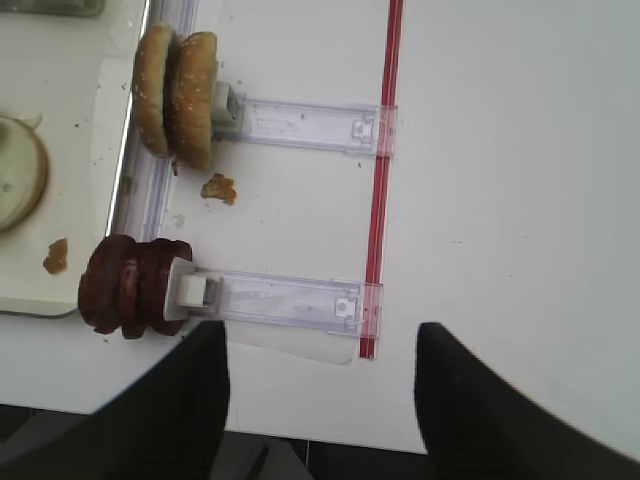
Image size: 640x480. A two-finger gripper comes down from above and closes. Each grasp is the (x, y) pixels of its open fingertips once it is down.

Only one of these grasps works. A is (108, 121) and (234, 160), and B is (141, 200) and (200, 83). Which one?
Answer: A

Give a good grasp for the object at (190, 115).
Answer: [[129, 91], [233, 97]]

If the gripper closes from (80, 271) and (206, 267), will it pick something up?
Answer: Yes

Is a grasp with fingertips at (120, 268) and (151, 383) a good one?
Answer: No

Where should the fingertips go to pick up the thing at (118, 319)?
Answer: [[72, 306], [206, 273]]

